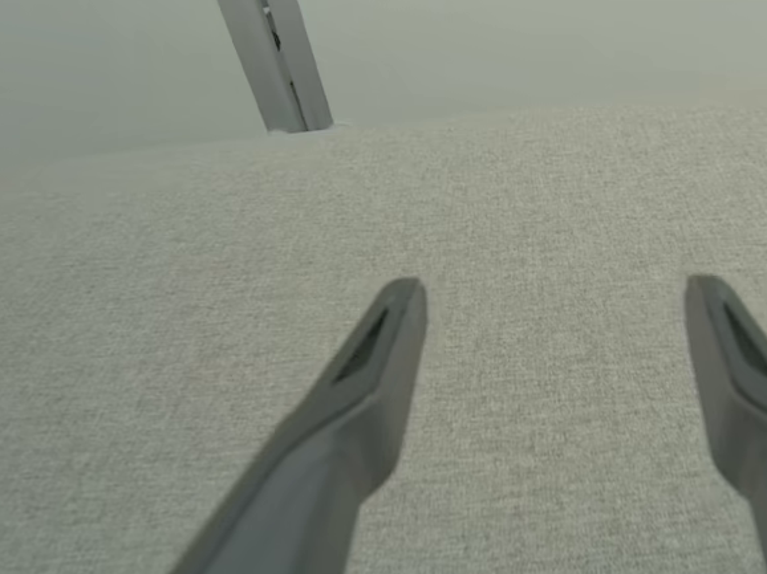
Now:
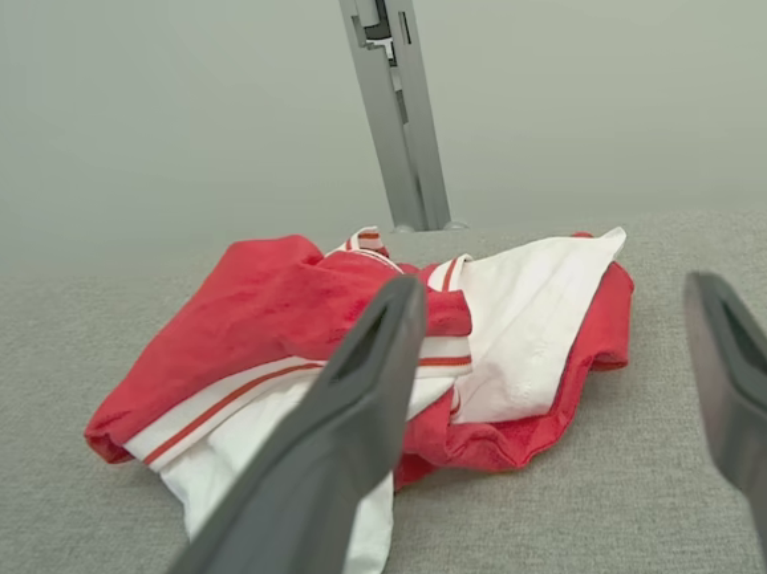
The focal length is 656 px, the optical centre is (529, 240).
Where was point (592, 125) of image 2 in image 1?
[490, 2]
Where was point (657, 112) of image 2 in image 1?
out of view
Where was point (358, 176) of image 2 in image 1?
[219, 72]
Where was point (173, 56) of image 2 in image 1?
out of view
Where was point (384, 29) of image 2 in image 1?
out of view
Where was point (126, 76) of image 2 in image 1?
out of view
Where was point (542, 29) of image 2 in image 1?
out of view
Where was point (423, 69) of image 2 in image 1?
out of view
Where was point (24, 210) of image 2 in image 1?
out of view
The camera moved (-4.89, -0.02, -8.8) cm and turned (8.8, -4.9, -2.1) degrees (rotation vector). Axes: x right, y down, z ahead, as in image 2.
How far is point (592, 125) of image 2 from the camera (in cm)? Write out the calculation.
Same point in image 1: (490, 2)
Lens distortion: small
Without the rotation = (490, 2) rotated by (-8.8, 4.9, 2.1) degrees = (553, 111)
Parallax in x = 553 - 592 = -39 px
Pixels from centre = 553 - 529 = 24 px
Depth = (focal length * move right - pixels from centre * move ahead) / parallax = (656 * (-4.89) - 24 * (-8.8)) / (-39) = (-3207.84 - (-211.2)) / (-39) = -2996.64 / (-39) = 76.8 cm
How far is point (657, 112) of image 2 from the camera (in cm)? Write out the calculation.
Same point in image 1: out of view, so can't triangulate
Estimated depth: about 76.5 cm
